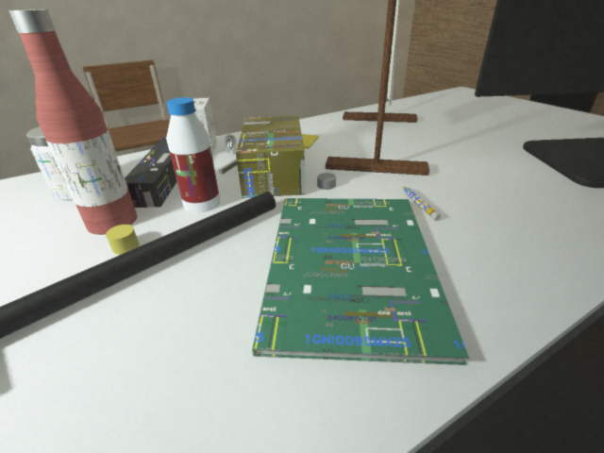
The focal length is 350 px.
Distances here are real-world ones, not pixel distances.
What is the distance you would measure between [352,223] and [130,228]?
255 millimetres

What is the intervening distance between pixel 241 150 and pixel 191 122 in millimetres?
75

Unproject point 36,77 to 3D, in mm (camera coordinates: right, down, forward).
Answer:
(-259, -145, 337)

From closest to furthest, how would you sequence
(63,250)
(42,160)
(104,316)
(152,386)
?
(152,386), (104,316), (63,250), (42,160)

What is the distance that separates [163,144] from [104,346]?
1.218 ft

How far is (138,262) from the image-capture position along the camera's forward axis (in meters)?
0.35

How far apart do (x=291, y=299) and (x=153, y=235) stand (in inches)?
8.17

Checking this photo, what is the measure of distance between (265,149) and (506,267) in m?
0.31

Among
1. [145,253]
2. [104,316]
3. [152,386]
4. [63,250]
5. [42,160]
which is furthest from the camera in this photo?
[42,160]

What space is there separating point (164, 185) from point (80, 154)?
12.8 centimetres

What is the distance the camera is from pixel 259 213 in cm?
43.4

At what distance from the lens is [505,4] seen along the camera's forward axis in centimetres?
42.4

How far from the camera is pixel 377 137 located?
52.5 cm

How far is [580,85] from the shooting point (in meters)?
0.48

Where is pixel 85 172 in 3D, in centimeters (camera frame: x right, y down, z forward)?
(-23.6, -5.9, 37.7)

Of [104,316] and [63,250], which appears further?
[63,250]

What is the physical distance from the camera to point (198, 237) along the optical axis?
38.4 cm

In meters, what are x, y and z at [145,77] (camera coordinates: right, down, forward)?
(-1.044, -0.993, 2.312)

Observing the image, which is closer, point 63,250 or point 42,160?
point 63,250

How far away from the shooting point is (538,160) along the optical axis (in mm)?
567

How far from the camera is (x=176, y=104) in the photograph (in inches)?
15.31

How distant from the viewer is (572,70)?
470 millimetres
